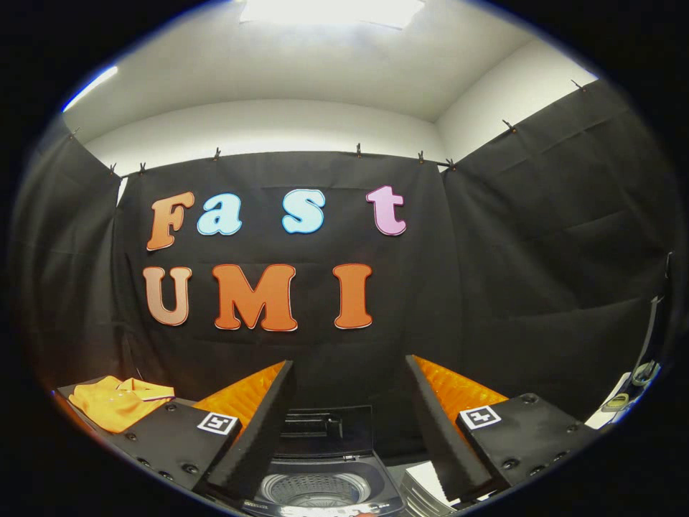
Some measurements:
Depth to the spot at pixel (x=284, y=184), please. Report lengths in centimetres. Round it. approximately 110cm
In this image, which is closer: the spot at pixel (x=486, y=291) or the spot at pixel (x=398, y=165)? the spot at pixel (x=486, y=291)
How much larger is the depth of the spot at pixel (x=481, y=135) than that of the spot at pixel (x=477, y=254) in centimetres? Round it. approximately 55cm
